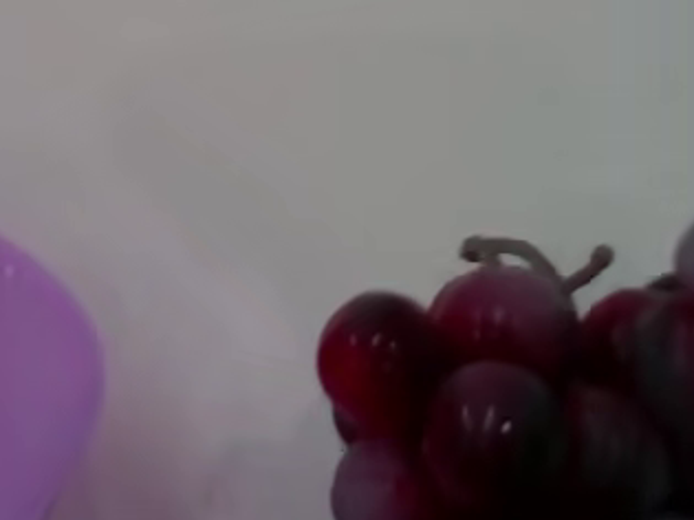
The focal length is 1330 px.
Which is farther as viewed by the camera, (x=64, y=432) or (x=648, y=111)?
(x=648, y=111)

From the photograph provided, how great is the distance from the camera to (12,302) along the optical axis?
0.752 ft

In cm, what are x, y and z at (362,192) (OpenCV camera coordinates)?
(0.3, -1.4, 28.1)

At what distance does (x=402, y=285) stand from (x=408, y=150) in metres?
0.034

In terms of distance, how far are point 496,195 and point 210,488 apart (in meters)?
0.083

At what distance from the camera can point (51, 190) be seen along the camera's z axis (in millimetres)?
298

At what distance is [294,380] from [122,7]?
118mm

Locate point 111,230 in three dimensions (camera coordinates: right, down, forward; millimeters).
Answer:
(-51, -6, 289)

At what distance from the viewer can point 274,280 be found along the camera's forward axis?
10.77 inches

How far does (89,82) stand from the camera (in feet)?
1.032

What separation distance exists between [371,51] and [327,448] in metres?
0.098

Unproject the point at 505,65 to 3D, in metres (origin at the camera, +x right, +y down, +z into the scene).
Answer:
(0.035, -0.043, 0.294)

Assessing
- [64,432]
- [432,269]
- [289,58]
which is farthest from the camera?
[289,58]

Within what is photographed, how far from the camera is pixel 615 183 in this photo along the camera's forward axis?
0.271 m

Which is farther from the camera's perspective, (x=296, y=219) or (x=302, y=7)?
(x=302, y=7)

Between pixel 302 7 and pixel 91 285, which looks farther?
pixel 302 7

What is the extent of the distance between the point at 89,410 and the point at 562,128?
4.77 inches

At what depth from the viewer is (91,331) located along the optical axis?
0.219m

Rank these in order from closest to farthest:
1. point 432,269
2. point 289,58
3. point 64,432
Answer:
point 64,432 → point 432,269 → point 289,58

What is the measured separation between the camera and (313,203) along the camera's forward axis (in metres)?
0.282

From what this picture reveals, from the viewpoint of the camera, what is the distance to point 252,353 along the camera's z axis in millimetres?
265

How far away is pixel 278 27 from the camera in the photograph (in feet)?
1.027

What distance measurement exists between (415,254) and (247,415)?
0.047 m
